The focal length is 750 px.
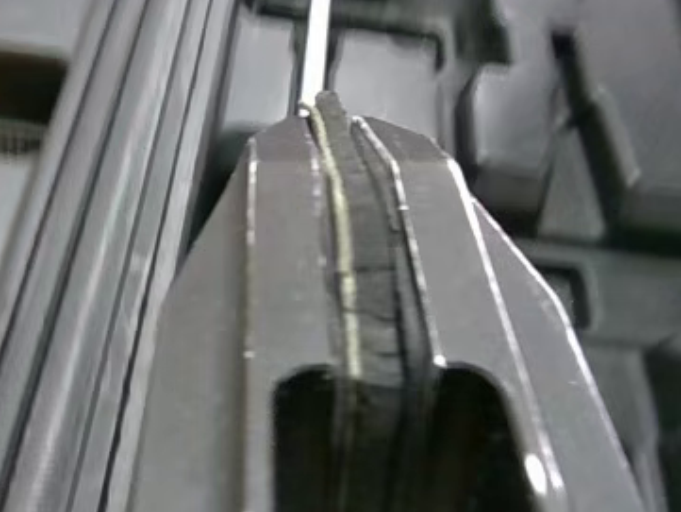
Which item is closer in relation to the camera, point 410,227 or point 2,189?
point 410,227

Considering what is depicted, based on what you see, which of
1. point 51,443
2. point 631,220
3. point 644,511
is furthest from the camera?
point 631,220

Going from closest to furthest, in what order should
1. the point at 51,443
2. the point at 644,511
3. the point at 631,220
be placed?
the point at 644,511 < the point at 51,443 < the point at 631,220

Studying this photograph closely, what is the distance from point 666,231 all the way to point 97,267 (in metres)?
0.10

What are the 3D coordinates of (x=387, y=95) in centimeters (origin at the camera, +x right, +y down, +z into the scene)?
(0.9, -3.0, 13.8)

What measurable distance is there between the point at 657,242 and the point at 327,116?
8.2 centimetres

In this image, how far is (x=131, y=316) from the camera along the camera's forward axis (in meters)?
0.10

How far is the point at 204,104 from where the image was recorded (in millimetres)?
116

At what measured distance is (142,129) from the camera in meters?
0.11

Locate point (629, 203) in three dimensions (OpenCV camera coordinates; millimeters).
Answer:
(50, -9, 132)

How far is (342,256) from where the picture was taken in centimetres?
6.4

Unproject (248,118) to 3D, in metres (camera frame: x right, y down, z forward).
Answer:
(-0.015, -0.023, 0.122)

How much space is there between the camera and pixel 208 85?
0.386 ft

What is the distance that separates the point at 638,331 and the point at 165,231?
3.14 inches

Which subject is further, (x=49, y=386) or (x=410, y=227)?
(x=49, y=386)

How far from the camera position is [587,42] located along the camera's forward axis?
14.7 centimetres

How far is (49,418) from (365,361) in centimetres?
5.0

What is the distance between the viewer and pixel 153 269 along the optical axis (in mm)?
101

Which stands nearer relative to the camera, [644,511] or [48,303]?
[644,511]

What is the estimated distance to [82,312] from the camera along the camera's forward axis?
3.77 inches

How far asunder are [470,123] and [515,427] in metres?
0.09

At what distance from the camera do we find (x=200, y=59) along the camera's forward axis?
120 millimetres
